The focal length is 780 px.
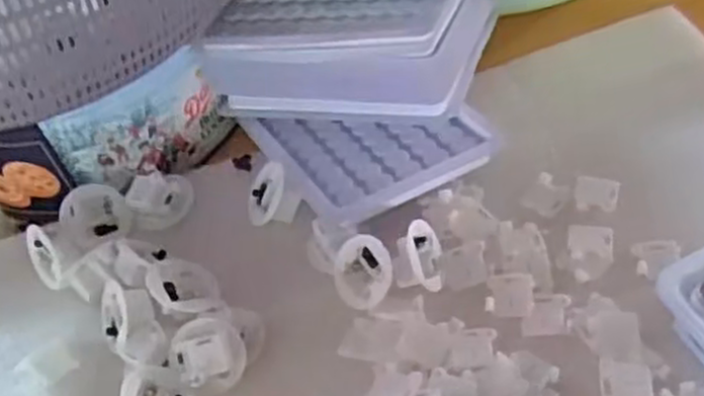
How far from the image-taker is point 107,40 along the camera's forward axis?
32.4 centimetres

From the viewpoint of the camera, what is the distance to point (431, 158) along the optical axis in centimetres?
37.5

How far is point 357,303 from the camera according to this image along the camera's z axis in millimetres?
348

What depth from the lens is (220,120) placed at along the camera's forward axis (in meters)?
0.437

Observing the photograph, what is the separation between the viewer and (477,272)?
35.2 cm

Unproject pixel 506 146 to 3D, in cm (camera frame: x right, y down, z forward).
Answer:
(8.0, -2.7, 40.0)

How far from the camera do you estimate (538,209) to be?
0.373 meters

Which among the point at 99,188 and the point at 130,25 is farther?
the point at 99,188

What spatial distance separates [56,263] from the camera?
37.5 centimetres

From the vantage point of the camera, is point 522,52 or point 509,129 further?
point 522,52

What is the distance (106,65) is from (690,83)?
28.9 cm

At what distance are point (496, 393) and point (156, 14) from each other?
0.692ft

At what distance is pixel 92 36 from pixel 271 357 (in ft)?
0.499

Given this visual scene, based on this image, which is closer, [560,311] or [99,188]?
[560,311]

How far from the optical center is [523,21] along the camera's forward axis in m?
0.484

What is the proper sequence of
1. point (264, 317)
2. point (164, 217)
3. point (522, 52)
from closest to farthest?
point (264, 317) → point (164, 217) → point (522, 52)

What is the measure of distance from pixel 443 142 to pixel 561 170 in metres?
0.061

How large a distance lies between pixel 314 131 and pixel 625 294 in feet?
0.582

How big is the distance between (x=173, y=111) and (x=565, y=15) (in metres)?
0.245

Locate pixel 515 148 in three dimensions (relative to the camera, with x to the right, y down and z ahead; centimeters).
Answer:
(8.4, -2.6, 39.9)

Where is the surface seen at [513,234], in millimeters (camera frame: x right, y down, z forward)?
(76, 17, 363)

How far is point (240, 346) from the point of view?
1.119 ft

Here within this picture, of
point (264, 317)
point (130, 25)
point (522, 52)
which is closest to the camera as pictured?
point (130, 25)
